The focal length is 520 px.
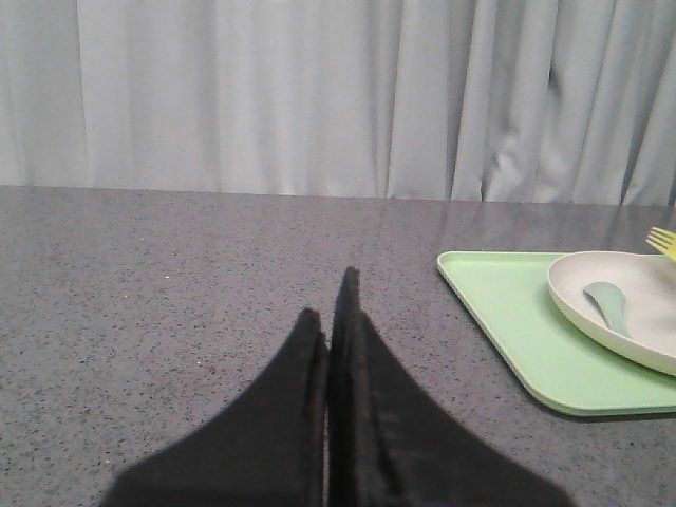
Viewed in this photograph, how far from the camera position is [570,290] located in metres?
0.56

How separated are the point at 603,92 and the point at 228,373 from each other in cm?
75.4

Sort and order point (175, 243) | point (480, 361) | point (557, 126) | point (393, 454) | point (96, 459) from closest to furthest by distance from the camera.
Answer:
1. point (393, 454)
2. point (96, 459)
3. point (480, 361)
4. point (175, 243)
5. point (557, 126)

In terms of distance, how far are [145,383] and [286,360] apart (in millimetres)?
323

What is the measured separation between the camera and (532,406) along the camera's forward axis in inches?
15.38

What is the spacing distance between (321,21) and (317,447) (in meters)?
0.73

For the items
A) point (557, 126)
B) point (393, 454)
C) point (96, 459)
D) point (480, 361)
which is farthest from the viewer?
point (557, 126)

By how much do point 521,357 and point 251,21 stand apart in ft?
1.82

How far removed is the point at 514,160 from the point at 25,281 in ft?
2.33

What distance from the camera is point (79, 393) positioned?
36.2 cm

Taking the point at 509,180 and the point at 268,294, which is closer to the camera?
the point at 268,294

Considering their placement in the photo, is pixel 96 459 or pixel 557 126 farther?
pixel 557 126

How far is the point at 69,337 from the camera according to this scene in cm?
42.3

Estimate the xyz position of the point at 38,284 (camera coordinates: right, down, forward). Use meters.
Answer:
(-0.285, 0.052, 0.496)

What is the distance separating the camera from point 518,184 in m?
0.87

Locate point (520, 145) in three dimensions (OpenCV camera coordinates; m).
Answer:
(0.295, -0.138, 0.848)

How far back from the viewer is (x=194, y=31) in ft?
2.33

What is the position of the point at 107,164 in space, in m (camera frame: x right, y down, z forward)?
(-0.336, -0.095, 0.756)

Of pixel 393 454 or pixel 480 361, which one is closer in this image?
pixel 393 454

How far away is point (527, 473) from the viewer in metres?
0.06

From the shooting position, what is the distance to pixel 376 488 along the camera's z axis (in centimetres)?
6.4

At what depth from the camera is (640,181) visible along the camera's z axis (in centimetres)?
91.3

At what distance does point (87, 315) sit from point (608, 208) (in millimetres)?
820
